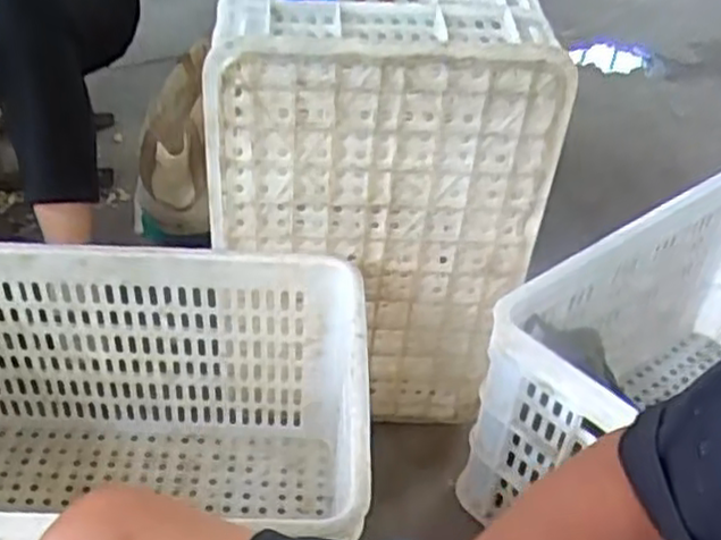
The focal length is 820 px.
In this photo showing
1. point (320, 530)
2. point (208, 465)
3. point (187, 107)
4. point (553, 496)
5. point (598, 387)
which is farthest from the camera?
point (187, 107)

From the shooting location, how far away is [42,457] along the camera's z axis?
3.155 ft

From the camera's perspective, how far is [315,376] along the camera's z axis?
0.953 metres

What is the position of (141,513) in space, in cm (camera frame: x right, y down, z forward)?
(-13.2, 14.6, 47.2)

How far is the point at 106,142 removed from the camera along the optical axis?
1484mm

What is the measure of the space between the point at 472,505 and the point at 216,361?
0.342 m

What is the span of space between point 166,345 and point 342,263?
0.781 feet

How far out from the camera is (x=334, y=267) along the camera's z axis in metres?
0.860

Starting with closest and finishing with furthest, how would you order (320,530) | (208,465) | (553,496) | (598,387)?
(553,496) < (320,530) < (598,387) < (208,465)

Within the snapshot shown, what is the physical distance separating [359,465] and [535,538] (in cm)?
32.8

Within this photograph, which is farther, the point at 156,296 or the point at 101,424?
the point at 101,424

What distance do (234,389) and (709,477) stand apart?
71.4 centimetres

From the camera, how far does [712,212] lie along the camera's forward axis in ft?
3.473

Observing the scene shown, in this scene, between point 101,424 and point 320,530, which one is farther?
point 101,424

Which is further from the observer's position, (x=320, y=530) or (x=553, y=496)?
(x=320, y=530)

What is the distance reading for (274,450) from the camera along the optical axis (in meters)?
0.990

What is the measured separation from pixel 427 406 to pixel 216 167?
42.1 centimetres

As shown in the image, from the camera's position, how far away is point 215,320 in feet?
2.960

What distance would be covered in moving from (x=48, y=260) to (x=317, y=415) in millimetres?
362

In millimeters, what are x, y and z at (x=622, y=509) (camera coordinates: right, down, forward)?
(112, 103, 352)

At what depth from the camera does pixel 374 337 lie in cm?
95.9

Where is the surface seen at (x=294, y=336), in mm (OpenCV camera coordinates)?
(-75, 75, 916)

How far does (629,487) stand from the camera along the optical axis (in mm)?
359
